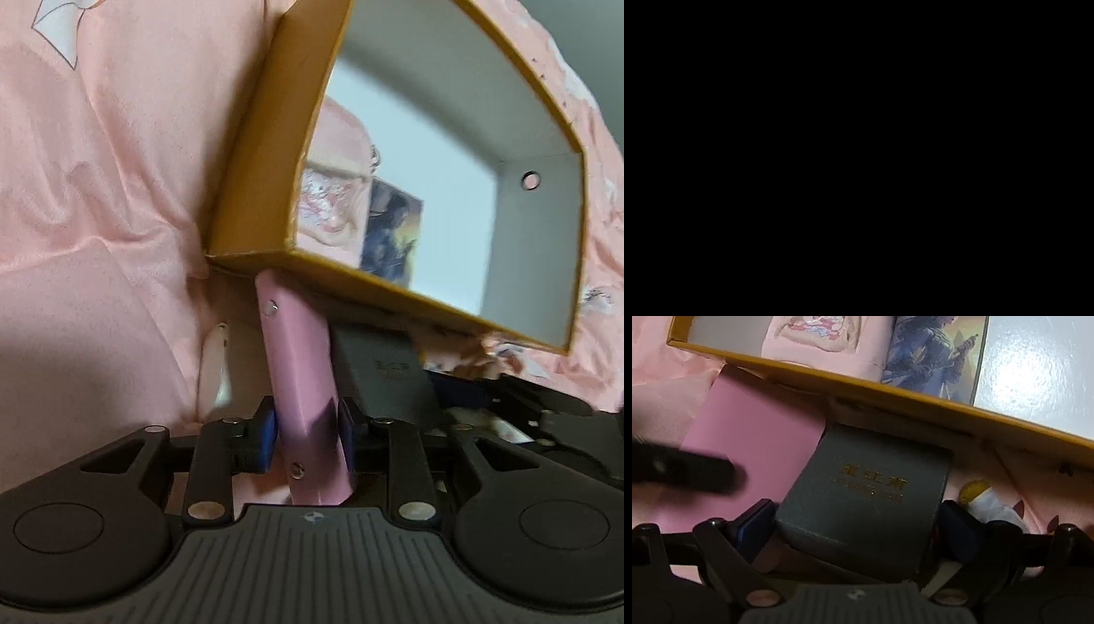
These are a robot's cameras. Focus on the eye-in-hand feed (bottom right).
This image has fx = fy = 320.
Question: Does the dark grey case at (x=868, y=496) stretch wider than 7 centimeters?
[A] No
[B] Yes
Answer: [A]

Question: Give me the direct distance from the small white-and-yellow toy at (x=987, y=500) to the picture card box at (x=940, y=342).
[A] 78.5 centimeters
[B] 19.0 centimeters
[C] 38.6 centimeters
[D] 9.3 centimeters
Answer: [D]

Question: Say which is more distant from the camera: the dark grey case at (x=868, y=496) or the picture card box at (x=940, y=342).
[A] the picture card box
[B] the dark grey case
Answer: [A]

